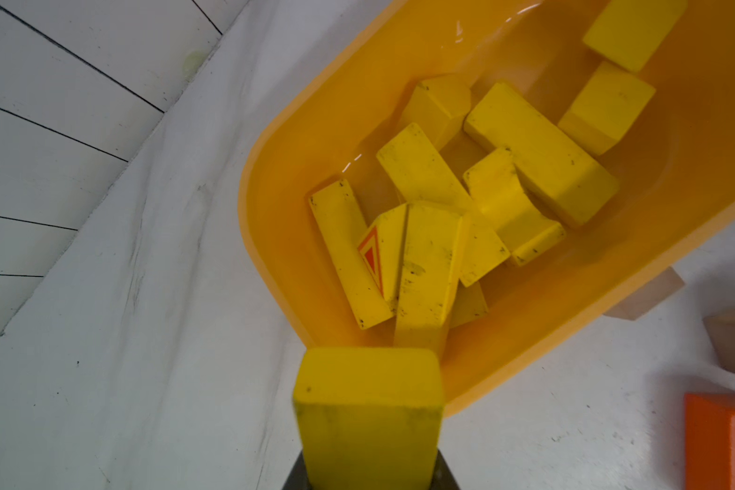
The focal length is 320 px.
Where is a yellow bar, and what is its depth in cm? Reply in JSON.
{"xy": [368, 439], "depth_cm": 6.3}
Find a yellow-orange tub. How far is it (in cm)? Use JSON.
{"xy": [289, 171], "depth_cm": 18.7}
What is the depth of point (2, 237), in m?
0.248
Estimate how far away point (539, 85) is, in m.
0.194
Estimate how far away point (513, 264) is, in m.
0.194
